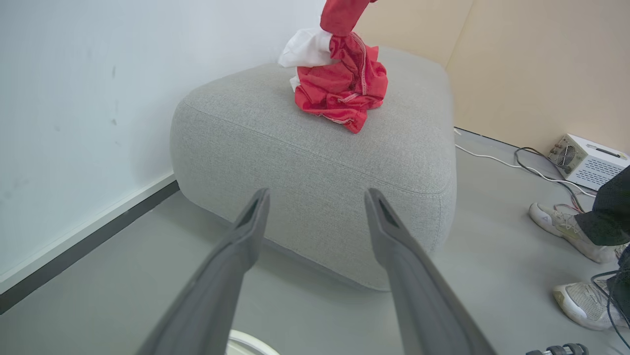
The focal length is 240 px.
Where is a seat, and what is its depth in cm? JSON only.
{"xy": [320, 162], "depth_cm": 38.3}
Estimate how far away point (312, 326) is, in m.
0.490
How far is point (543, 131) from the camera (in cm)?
126.4
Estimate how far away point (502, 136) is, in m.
1.350
